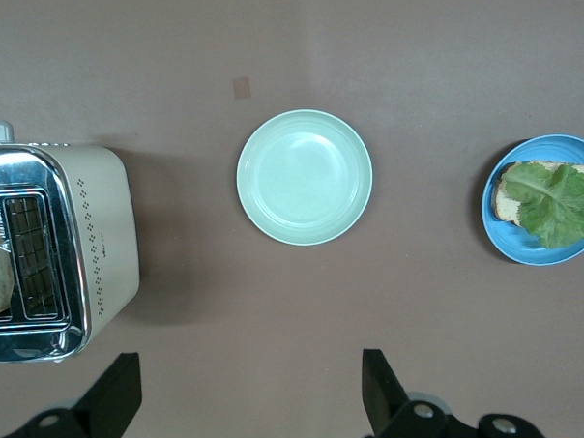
The side of the image the toaster must move toward to reach the pale mint-green plate at (305, 176) is the right.
The toaster is the target; the vertical direction the pale mint-green plate at (305, 176) needs to travel in the image is down.
